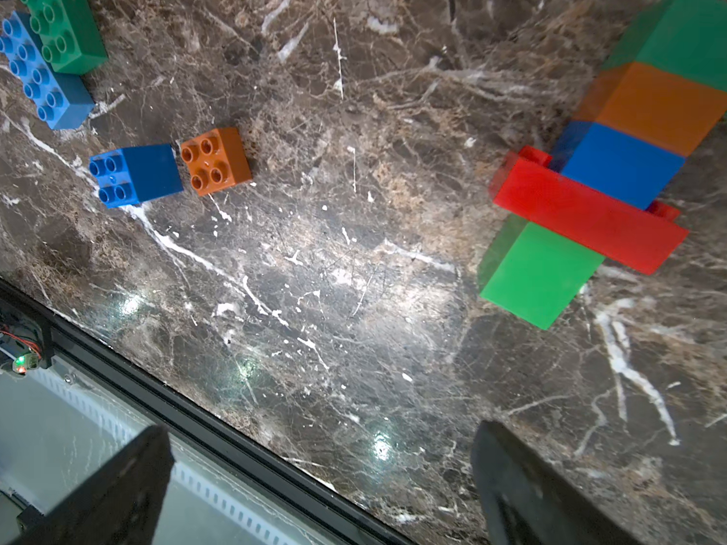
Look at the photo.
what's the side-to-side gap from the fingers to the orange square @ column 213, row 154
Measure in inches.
Left by 3 in

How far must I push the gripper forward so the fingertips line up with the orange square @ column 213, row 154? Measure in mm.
137 mm

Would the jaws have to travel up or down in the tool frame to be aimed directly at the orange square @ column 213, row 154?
Up

